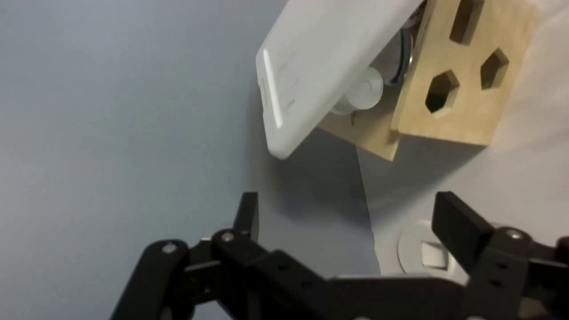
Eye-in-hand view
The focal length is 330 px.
Of the point at x=532, y=159 and the point at x=261, y=32, the camera is farther from the point at x=261, y=32.
The point at x=185, y=75 appears at a camera distance of 45 cm.
The camera sees the point at x=488, y=274 at a depth of 9 cm.
Along the camera's viewing axis, the point at x=1, y=232 is 34 cm out.
The distance from the camera to the point at x=397, y=287 comes out to 9 cm.
